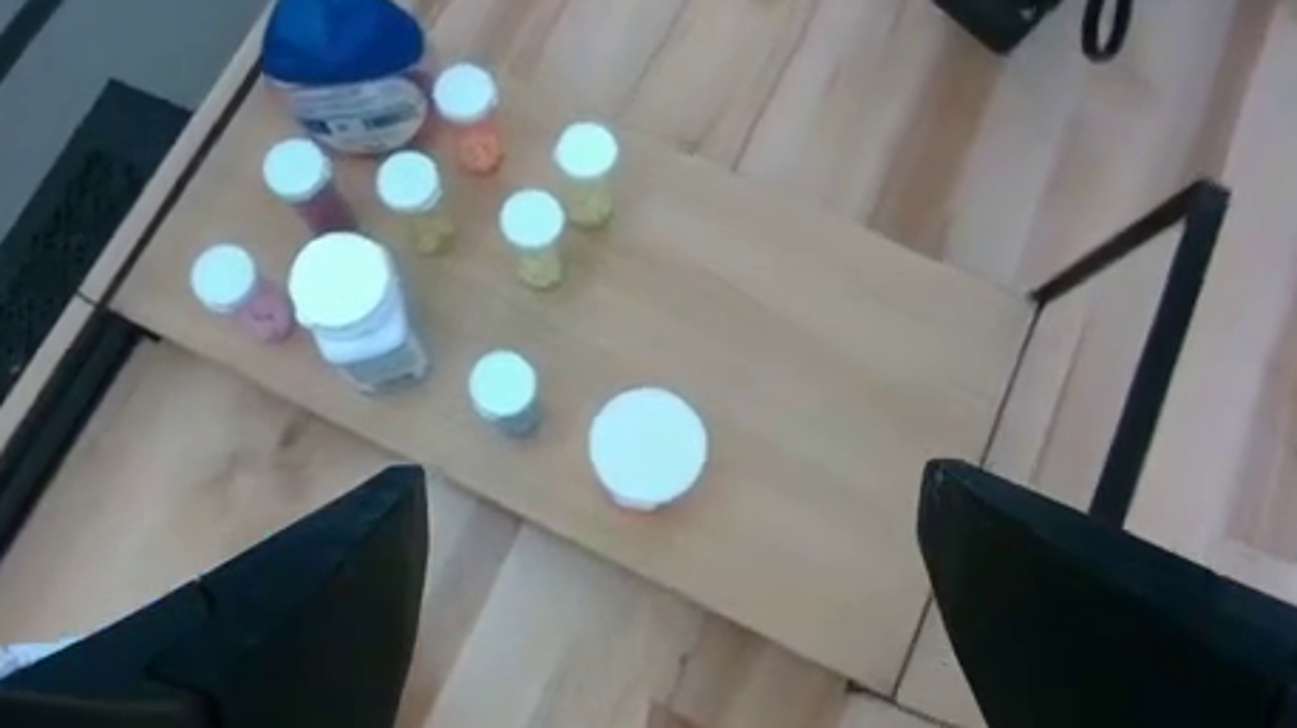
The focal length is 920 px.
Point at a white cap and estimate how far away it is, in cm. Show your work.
Location: (647, 437)
Opposite edges: (648, 389), (648, 508)
Size in pixels = 508 - 389 = 119 px
Actual size ≈ 4.6 cm
Depth = focal length × actual size / size in pixels = 920 × 4.6 / 119 = 35.6 cm
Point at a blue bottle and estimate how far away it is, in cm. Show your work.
Location: (344, 49)
Opposite edges: (261, 67), (426, 67)
Size in pixels = 426 - 261 = 165 px
Actual size ≈ 7.0 cm
Depth = focal length × actual size / size in pixels = 920 × 7.0 / 165 = 39.0 cm
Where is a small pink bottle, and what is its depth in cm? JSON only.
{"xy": [230, 290], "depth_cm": 37.7}
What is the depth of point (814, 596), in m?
0.402
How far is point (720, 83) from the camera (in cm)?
52.3
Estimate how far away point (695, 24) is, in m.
0.534
